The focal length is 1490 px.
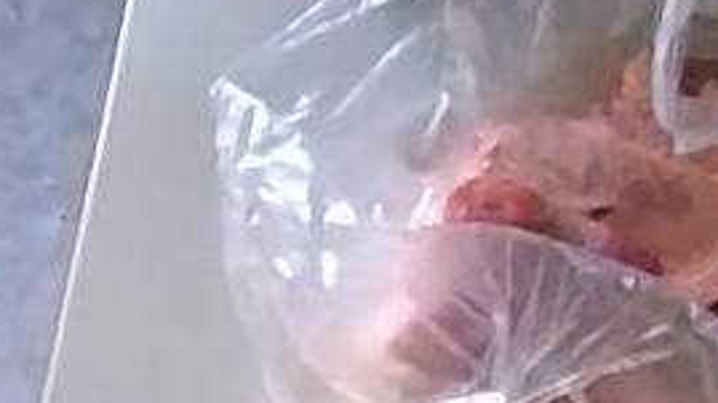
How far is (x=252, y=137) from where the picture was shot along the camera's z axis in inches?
18.51

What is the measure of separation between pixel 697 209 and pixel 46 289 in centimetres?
105.6

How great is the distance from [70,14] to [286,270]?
1.309m

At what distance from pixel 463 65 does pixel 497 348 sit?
0.154 meters

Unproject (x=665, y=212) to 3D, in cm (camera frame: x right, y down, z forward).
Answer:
(10.5, 0.4, 51.4)

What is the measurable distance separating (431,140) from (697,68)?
100 millimetres

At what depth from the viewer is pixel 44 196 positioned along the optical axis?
157.7 cm

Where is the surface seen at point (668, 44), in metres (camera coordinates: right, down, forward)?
(0.098, -0.050, 0.476)

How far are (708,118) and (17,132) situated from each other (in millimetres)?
1281

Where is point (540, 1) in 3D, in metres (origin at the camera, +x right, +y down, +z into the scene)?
(0.066, -0.073, 0.542)

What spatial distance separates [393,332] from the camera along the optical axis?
50.5 centimetres

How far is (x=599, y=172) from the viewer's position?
524 mm

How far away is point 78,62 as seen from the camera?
162.6cm

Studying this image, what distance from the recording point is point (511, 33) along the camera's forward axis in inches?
21.56

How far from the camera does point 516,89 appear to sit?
55.4 centimetres

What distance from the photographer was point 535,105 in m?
0.553

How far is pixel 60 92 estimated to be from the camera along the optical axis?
1636 mm

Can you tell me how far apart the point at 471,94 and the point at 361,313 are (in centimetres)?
10.6
